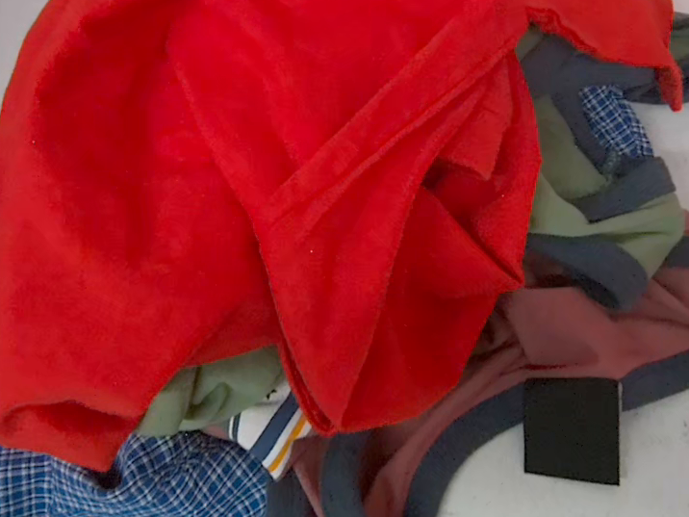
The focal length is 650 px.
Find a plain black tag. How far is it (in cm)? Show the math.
Pixel: (573, 430)
Edges: (572, 378), (572, 479)
Span in pixels = 479 − 378 = 101 px
True span ≈ 3.9 cm
Distance = focal length × true span ÷ span in pixels = 650 × 3.9 ÷ 101 = 25.1 cm
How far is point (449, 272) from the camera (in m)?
0.24
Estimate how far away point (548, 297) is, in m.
0.27
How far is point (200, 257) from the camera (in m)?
0.20
